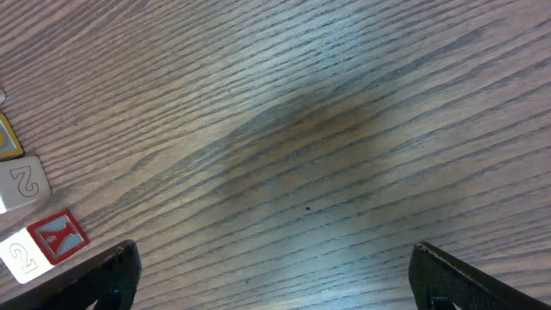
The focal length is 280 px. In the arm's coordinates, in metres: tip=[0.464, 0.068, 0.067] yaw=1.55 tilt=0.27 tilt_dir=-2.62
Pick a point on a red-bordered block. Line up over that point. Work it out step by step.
Red-bordered block: at (56, 232)
Going straight down, the gripper lands at: (290, 188)
Offset right in the image ≈ -0.152 m
Offset up in the image ≈ -0.034 m
Image right, in the arm's axes = (cos(yaw), sin(yaw)) = (cos(1.55), sin(1.55)) = (0.021, 1.000)
Image up, in the arm's axes = (-sin(yaw), cos(yaw)) = (-1.000, 0.021)
Move = offset right * image right + offset up * image up = -0.152 * (0.021, 1.000) + (-0.034) * (-1.000, 0.021) = (0.031, -0.153) m
Target = tip + move = (0.464, 0.068) + (0.031, -0.153) = (0.495, -0.085) m
Distance to move = sqrt(0.031^2 + (-0.153)^2) = 0.156 m
Lined up before moving (within 0.02 m)? 0.156 >= 0.02, so no
